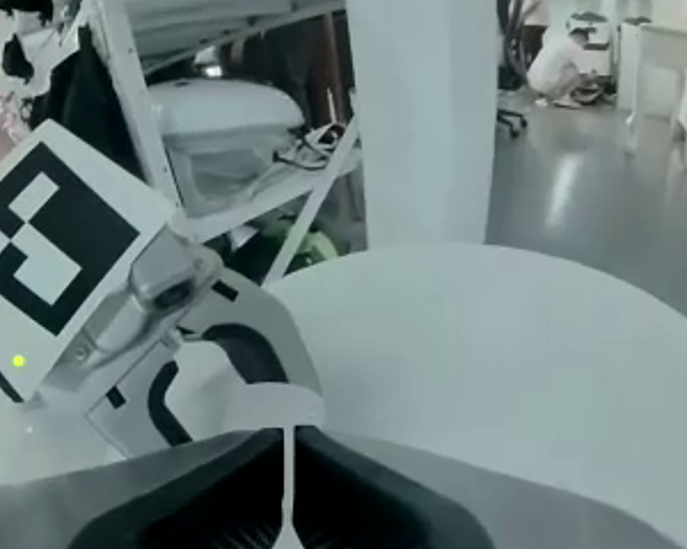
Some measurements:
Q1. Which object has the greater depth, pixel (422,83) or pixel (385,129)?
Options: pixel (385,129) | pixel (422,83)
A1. pixel (385,129)

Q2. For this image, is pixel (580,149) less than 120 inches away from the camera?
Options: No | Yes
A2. Yes

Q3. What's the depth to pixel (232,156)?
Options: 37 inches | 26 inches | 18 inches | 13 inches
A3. 26 inches

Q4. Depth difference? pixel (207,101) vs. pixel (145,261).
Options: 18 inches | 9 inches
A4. 18 inches

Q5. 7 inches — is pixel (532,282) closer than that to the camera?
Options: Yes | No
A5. No

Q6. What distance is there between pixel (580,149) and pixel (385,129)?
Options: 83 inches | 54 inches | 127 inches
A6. 83 inches

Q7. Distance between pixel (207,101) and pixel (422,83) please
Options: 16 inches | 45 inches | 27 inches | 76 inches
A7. 16 inches

